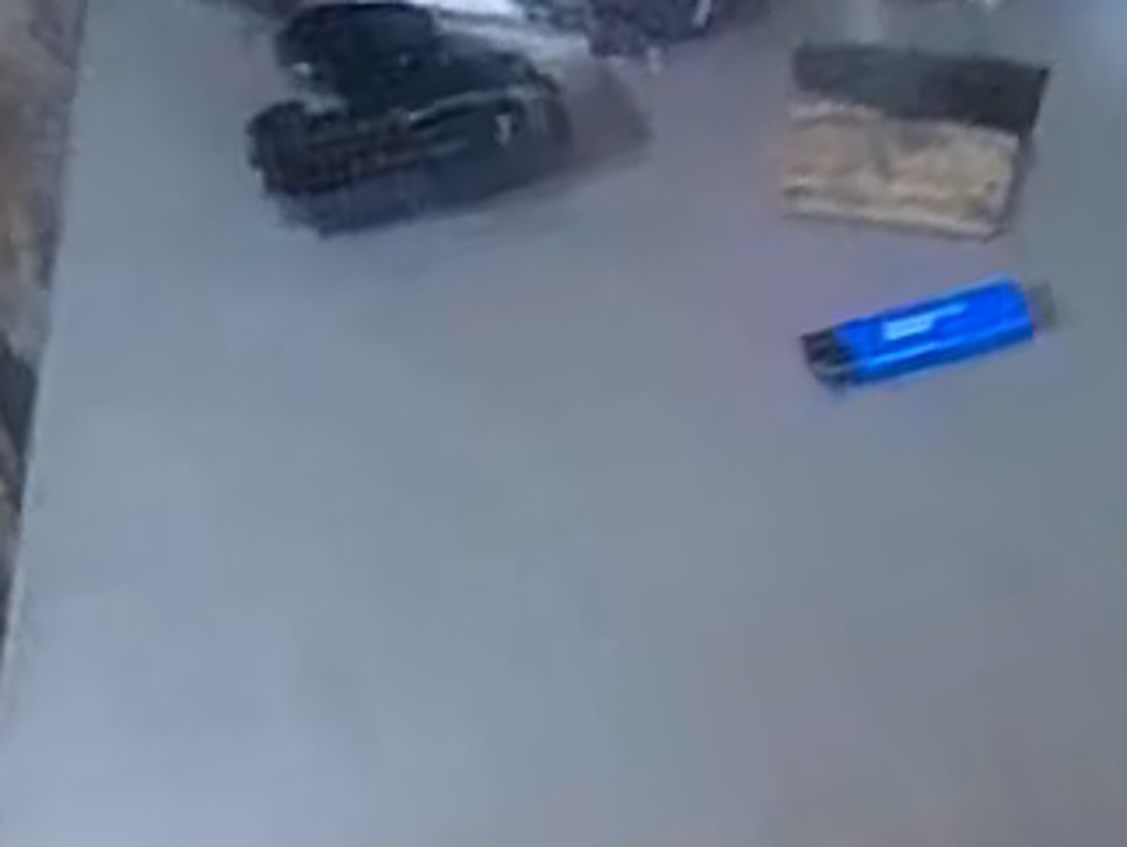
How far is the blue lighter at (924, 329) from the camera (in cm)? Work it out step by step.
Opposite edges: (807, 369), (1046, 302)
Actual span ~ 8.3 cm
Apparent span = sqrt((1046 - 807)**2 + (369 - 302)**2) = 248 px
Focal length ~ 2190 px
Depth = focal length * actual span / apparent span = 2190 * 8.3 / 248 = 73.3 cm
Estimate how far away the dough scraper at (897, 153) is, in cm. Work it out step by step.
Opposite edges: (782, 140), (1035, 140)
Actual span ~ 9.1 cm
Apparent span = 1035 - 782 = 253 px
Depth = focal length * actual span / apparent span = 2190 * 9.1 / 253 = 78.8 cm
